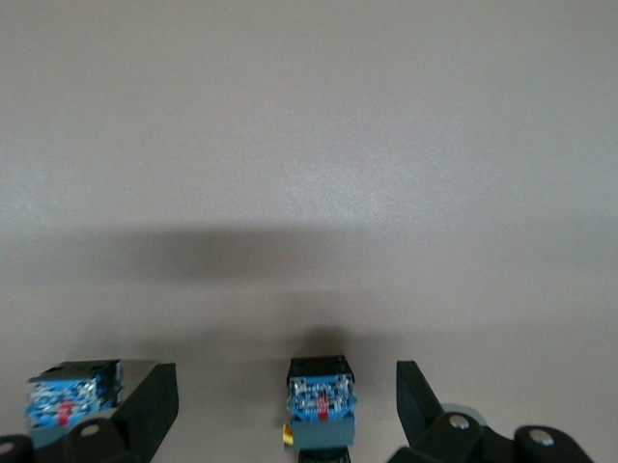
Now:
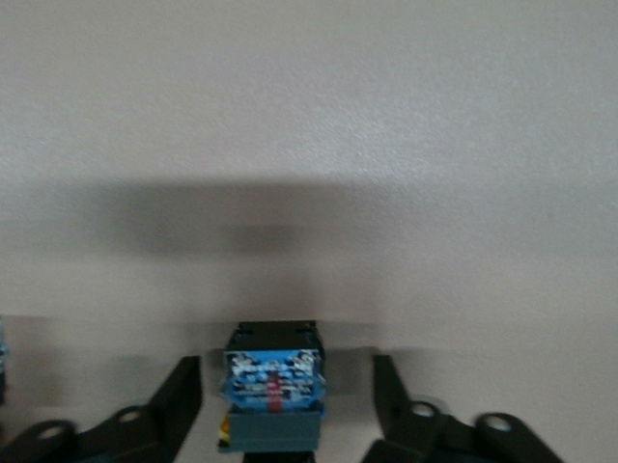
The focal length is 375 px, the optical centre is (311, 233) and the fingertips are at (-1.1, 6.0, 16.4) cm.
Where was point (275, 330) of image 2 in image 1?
[319, 362]
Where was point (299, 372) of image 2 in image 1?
[339, 391]
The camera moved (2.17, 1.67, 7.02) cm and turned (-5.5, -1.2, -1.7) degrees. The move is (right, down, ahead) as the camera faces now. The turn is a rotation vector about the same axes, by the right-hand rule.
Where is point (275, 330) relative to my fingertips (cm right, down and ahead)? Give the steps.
In image 1: (319, 362)
Lens distortion: small
Corrected for the turn = (319, 362) rotated by (5.5, 1.2, 1.7) degrees = (323, 323)
Parallax in x = 323 - 275 = 48 px
Pixels from centre = 323 - 311 = 12 px
Depth = (focal length * move right - pixels from centre * move ahead) / parallax = (375 * 2.17 - 12 * 7.02) / 48 = (813.75 - 84.24) / 48 = 729.51 / 48 = 15.2 cm
Right of the camera = (x - centre x) * depth / focal length = (275 - 311) * 15.2 / 375 = -1.5 cm
Down from the camera = (y - centre y) * depth / focal length = (330 - 233) * 15.2 / 375 = 3.9 cm
From the fingertips = (right, down, depth) - fingertips = (-1.5, 3.9, 15.2) - (-1.1, 6.0, 16.4) = (-0.4, -2.1, -1.2) cm
Between the fingers? no
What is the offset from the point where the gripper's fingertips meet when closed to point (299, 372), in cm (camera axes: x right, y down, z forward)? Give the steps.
In image 1: (339, 391)
Lens distortion: small
Corrected for the turn = (339, 391) rotated by (5.5, 1.2, 1.7) degrees = (342, 351)
Parallax in x = 342 - 299 = 43 px
Pixels from centre = 342 - 311 = 31 px
Depth = (focal length * move right - pixels from centre * move ahead) / parallax = (375 * 2.17 - 31 * 7.02) / 43 = (813.75 - 217.62) / 43 = 596.13 / 43 = 13.9 cm
Right of the camera = (x - centre x) * depth / focal length = (299 - 311) * 13.9 / 375 = -0.4 cm
Down from the camera = (y - centre y) * depth / focal length = (372 - 233) * 13.9 / 375 = 5.2 cm
From the fingertips = (right, down, depth) - fingertips = (-0.4, 5.2, 13.9) - (-1.1, 6.0, 16.4) = (0.7, -0.8, -2.5) cm
Between the fingers? maybe
